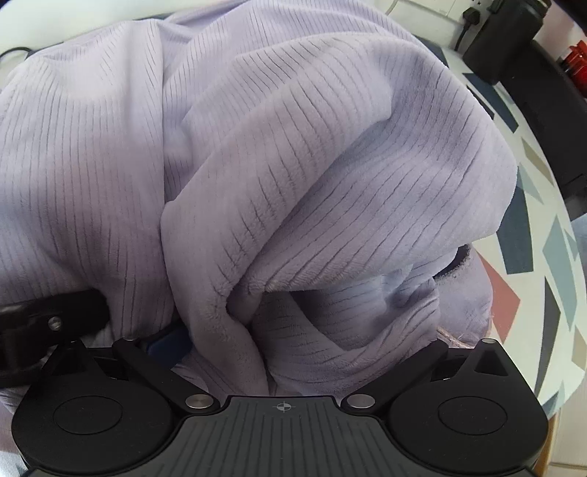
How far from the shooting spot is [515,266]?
21.5cm

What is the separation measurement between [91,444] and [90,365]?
3.4 centimetres

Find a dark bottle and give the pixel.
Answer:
(503, 32)

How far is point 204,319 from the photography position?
0.096 m

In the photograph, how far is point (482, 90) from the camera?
31.2 cm

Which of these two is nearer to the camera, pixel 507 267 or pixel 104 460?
pixel 104 460

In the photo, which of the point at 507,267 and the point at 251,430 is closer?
the point at 251,430

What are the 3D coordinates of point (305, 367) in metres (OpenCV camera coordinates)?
(0.009, 0.044, 0.104)

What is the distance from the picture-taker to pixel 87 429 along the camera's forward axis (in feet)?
0.126

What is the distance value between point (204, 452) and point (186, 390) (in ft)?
0.077

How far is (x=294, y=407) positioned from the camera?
56 millimetres

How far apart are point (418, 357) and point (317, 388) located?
0.145ft

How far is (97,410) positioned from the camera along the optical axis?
0.045 meters

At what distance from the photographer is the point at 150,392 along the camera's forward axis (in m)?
0.057

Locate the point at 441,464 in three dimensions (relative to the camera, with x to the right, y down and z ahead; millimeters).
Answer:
(29, 38, 33)

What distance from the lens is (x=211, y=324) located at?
9.6 centimetres

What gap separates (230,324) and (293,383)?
37 millimetres
